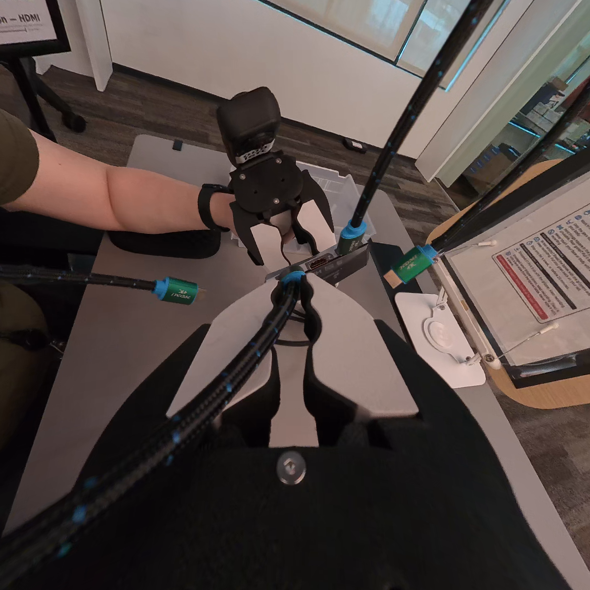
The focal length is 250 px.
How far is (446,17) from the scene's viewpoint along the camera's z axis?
7.294 feet

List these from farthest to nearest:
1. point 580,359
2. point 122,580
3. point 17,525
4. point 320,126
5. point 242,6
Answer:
1. point 320,126
2. point 242,6
3. point 580,359
4. point 17,525
5. point 122,580

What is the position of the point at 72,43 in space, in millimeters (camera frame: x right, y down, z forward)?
(-1577, -1785, 1758)

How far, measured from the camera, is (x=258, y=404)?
0.070 meters

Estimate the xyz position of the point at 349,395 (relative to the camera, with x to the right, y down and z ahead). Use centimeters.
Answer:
(1.5, 2.8, 6.8)

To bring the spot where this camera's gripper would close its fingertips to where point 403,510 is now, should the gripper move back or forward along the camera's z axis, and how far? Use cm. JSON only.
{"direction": "back", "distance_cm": 10.1}

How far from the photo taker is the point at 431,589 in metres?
0.037

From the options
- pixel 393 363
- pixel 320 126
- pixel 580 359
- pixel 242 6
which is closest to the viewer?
pixel 393 363

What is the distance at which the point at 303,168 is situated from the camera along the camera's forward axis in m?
0.599

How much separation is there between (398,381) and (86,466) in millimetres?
79

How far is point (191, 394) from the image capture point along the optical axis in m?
0.069

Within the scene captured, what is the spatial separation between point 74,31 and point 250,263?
2.571 meters

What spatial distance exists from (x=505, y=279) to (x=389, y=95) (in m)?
3.096

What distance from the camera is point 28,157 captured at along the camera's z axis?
293 millimetres

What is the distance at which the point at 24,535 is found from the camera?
0.043 m

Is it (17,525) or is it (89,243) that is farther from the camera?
(89,243)

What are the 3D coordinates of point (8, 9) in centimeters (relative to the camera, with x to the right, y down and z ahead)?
(-58.2, -57.9, 50.2)

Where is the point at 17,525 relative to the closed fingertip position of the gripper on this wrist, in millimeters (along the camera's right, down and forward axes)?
(-263, 227, 91)

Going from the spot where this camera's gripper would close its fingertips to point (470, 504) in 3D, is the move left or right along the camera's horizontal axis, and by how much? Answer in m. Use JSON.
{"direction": "right", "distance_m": 0.033}

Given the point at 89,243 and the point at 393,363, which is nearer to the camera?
the point at 393,363

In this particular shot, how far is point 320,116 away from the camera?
8.700ft

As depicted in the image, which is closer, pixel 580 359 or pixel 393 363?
pixel 393 363

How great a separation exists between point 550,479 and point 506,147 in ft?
10.876

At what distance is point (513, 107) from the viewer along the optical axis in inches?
100.61

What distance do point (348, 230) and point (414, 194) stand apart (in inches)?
122.05

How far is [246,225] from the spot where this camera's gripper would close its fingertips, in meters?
0.131

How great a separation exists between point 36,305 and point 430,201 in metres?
3.277
